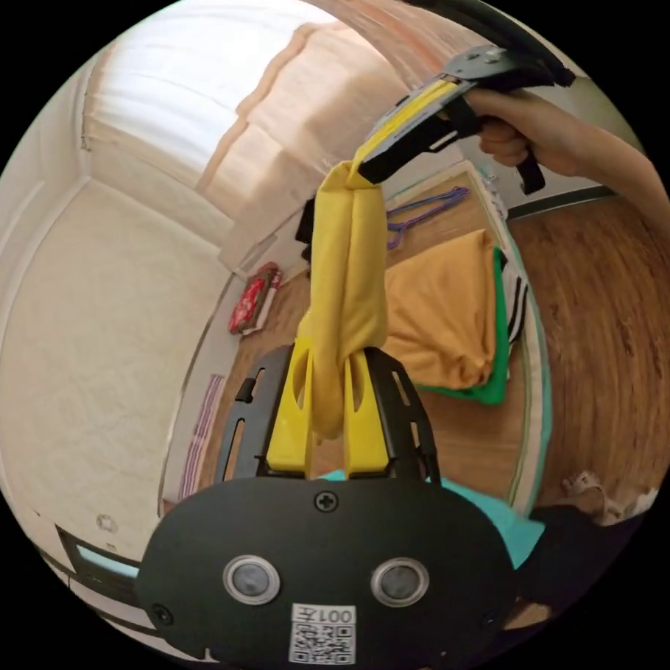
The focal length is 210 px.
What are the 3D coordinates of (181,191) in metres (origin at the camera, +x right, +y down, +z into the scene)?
(-1.245, -1.183, 1.174)

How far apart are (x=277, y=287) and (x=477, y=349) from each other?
1.619 meters

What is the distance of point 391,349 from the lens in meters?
0.422

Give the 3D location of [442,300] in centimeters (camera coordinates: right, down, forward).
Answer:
(18.7, -6.1, 33.1)

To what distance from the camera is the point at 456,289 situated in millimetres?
318

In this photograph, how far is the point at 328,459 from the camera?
21.97 inches

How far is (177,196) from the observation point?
121.7 centimetres

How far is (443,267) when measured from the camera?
13.61 inches

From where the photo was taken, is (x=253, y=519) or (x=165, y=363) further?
(x=165, y=363)

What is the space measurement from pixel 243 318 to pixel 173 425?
3.957 feet

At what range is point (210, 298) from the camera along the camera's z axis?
1772 millimetres

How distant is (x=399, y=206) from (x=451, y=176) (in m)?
0.279

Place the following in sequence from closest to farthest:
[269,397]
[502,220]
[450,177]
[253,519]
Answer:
[253,519], [269,397], [502,220], [450,177]

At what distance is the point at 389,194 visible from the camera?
0.873m

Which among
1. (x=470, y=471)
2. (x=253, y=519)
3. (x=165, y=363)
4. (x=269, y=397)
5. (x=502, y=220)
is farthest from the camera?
(x=165, y=363)

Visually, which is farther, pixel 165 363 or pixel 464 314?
pixel 165 363

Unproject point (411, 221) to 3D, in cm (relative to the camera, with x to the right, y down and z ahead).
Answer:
(29.3, -43.3, 69.7)

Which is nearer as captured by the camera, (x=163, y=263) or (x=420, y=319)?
(x=420, y=319)

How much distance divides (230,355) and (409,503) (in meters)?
2.079

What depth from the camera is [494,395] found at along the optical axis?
0.290 metres

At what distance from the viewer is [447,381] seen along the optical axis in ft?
1.050

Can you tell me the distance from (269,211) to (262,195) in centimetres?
12.5

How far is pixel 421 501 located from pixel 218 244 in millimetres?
2291
